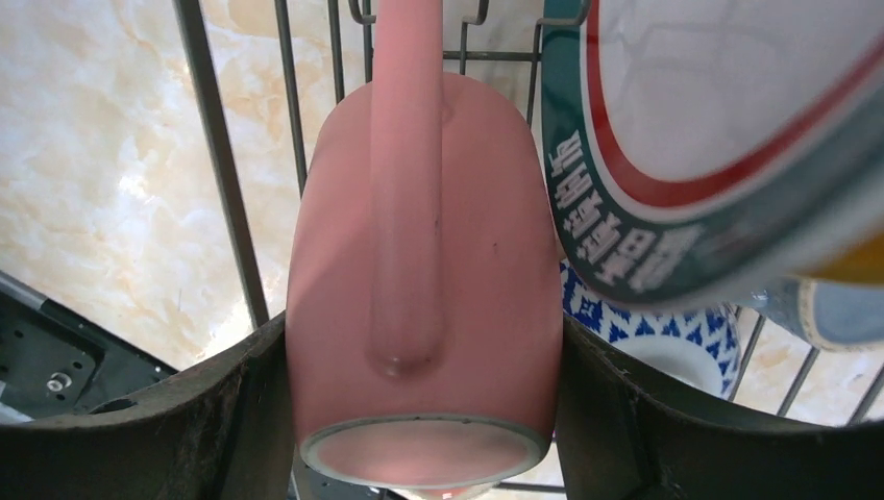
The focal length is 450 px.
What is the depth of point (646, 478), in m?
0.07
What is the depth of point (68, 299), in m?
0.29
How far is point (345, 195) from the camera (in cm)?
10.5
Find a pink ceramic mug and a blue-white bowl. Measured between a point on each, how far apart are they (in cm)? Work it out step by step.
Pink ceramic mug: pixel (424, 307), depth: about 8.3 cm
Blue-white bowl: pixel (686, 343), depth: about 19.5 cm
Offset across the image: about 11.4 cm
Depth offset = 19.5 - 8.3 = 11.2 cm
Straight-line distance = sqrt(offset across the image^2 + depth offset^2) = sqrt(11.4^2 + 11.2^2) = 16.0 cm
